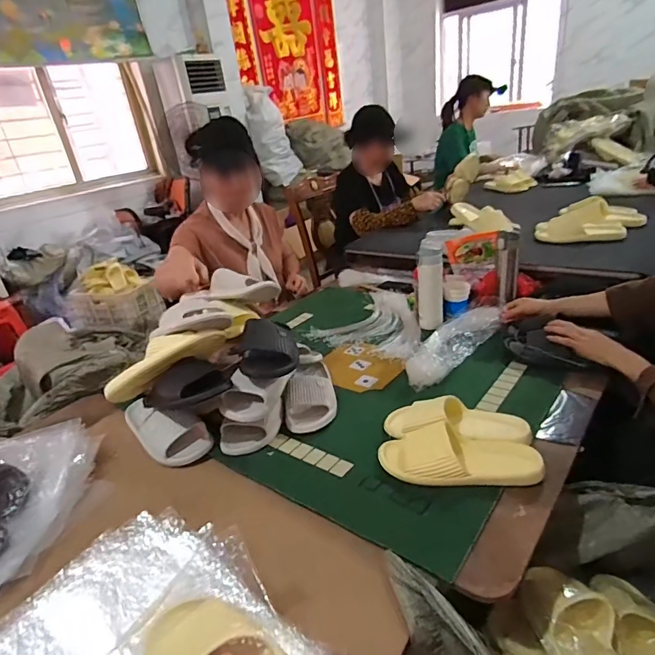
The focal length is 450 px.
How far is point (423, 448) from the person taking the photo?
2.446ft

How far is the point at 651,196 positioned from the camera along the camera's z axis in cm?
157.9

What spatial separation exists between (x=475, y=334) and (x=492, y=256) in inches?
11.99

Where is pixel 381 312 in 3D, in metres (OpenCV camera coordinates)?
(0.162, -0.044, 1.389)

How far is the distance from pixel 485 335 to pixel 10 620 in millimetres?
1069

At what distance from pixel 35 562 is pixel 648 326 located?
1369mm

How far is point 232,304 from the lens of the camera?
0.981 metres

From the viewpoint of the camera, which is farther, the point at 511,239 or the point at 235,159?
the point at 235,159

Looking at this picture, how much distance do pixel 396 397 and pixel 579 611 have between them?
477 mm

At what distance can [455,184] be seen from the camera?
1.999 metres

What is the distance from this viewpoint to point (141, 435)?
910mm

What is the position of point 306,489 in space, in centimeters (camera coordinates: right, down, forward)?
(-3.7, 27.6, 75.0)

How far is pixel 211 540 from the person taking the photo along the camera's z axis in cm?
63.6

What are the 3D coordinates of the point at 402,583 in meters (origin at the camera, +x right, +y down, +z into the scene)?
(0.099, 0.339, 0.577)

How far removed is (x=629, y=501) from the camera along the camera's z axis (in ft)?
2.440

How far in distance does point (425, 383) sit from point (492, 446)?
25.7cm

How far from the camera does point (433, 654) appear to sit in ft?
1.742

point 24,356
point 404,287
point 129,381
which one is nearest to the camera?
point 129,381

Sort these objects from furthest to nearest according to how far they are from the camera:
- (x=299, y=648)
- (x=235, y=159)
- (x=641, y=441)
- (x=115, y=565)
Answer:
(x=235, y=159)
(x=641, y=441)
(x=115, y=565)
(x=299, y=648)

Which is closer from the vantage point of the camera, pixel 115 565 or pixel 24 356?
pixel 115 565

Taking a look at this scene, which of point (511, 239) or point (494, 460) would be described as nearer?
point (494, 460)

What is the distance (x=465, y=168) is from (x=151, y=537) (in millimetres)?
1913

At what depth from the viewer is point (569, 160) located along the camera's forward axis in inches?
92.49
